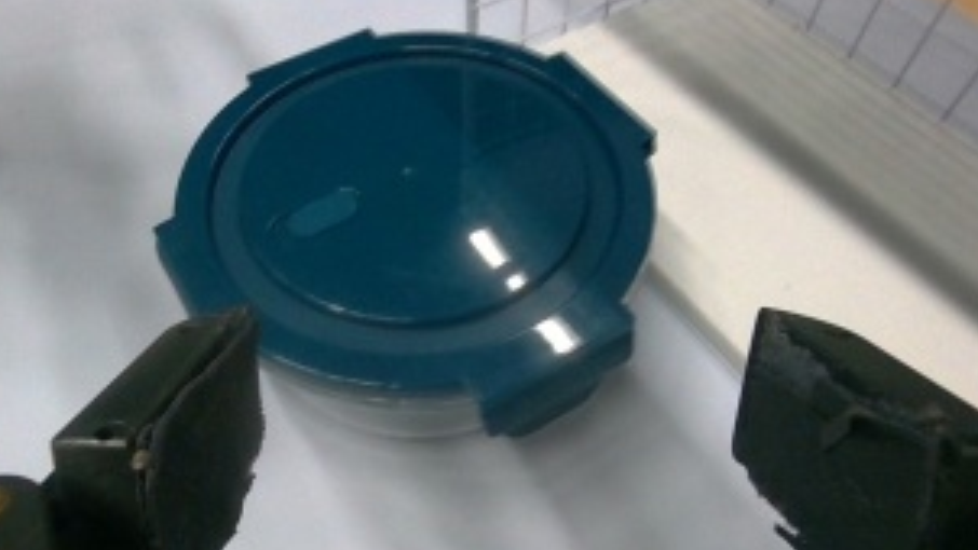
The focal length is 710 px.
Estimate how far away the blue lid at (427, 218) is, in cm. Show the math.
Actual size ≈ 14.3 cm
Edges: (189, 156), (637, 273)
Size in pixels = sqrt((637 - 189)^2 + (273 - 156)^2) = 463 px
Distance = focal length * actual size / size in pixels = 710 * 14.3 / 463 = 21.9 cm
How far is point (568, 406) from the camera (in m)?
0.204
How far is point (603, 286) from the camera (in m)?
0.192
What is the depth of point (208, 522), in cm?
7.9
